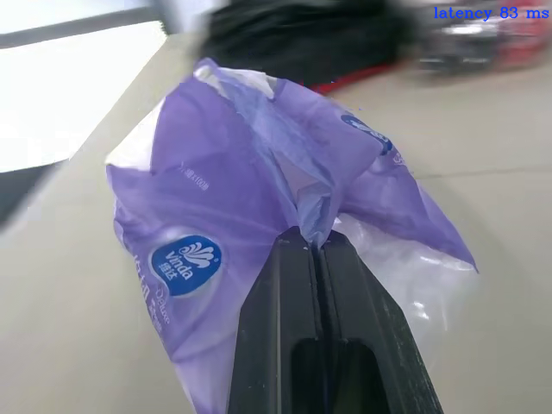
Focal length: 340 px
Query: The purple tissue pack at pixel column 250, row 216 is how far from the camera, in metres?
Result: 0.124 meters.
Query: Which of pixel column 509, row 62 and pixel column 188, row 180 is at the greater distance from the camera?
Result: Pixel column 509, row 62.
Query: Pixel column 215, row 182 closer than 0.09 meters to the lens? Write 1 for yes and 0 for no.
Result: 0
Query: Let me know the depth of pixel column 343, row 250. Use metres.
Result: 0.078 meters.
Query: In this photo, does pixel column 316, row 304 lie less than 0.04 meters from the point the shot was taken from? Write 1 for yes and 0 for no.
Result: 0
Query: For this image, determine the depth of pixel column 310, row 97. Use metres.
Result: 0.139 meters.
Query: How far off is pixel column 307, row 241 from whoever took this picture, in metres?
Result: 0.082 meters.
